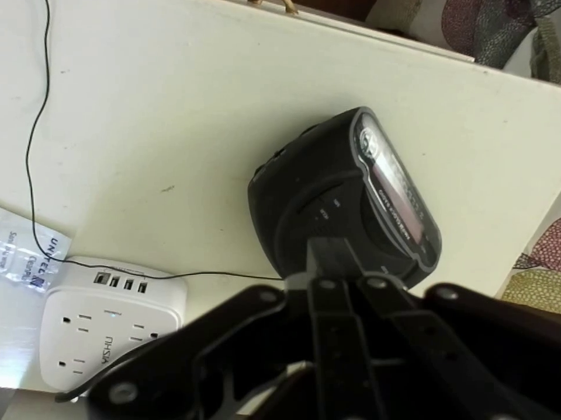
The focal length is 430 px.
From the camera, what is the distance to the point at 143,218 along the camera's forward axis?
1.005 feet

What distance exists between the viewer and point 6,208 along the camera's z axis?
292 millimetres

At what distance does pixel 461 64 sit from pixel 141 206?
0.762 ft

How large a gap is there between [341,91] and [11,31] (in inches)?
7.88

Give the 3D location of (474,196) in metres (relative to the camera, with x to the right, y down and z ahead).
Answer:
(0.142, -0.010, 0.324)

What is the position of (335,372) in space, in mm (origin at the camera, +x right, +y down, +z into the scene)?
(11, 32, 84)

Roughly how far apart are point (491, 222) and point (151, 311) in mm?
261

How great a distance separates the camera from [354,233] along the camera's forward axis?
0.882 ft

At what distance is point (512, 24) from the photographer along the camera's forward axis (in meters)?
0.546

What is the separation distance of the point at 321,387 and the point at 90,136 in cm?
25.0

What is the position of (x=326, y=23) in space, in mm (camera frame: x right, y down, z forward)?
(28, -114, 265)

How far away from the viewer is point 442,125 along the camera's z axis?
29.5cm

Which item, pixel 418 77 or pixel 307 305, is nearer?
pixel 307 305

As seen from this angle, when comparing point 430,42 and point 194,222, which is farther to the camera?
point 430,42

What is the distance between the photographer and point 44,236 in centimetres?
30.4

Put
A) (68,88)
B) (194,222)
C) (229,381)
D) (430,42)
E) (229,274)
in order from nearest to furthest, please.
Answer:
(229,381), (68,88), (194,222), (229,274), (430,42)

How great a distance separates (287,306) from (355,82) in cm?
19.1

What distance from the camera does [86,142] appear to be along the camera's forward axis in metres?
0.275

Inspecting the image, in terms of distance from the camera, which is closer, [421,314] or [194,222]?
[421,314]

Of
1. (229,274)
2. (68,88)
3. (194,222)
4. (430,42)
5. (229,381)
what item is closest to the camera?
(229,381)

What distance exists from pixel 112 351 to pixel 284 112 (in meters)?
0.213

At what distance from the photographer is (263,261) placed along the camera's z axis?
33.4 centimetres

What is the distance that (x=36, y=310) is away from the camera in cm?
33.7
